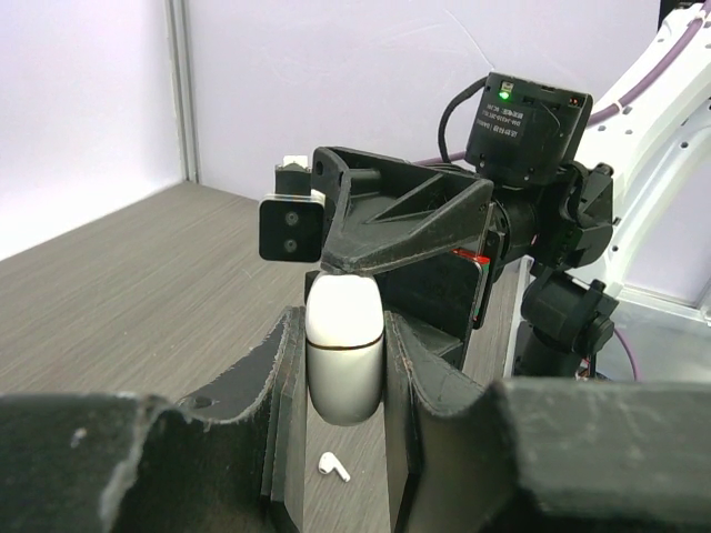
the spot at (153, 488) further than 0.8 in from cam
yes

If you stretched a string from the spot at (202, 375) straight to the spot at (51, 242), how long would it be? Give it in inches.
~15.7 in

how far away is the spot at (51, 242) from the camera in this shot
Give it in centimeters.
~67.6 cm

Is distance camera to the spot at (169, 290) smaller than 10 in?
no

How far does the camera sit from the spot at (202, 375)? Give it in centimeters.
~47.8 cm

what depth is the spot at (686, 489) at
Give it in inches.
~1.2 in

